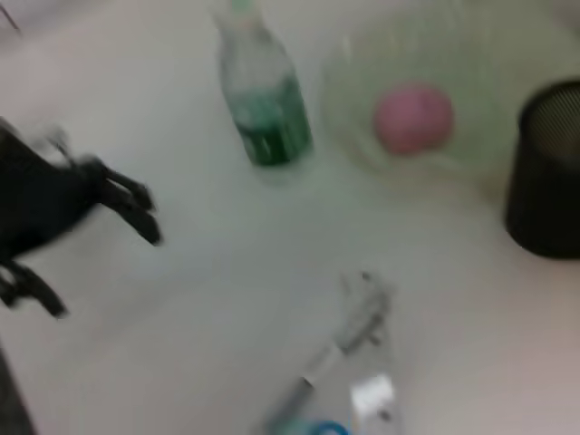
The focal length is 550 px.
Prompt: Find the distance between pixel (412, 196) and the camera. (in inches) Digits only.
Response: 17.5

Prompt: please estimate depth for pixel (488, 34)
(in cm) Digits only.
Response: 51.2

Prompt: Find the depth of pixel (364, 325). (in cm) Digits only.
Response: 38.9

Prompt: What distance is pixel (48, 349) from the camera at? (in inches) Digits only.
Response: 16.6

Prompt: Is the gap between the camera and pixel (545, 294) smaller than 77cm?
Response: yes

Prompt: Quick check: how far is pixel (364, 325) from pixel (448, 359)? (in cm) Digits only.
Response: 5.9

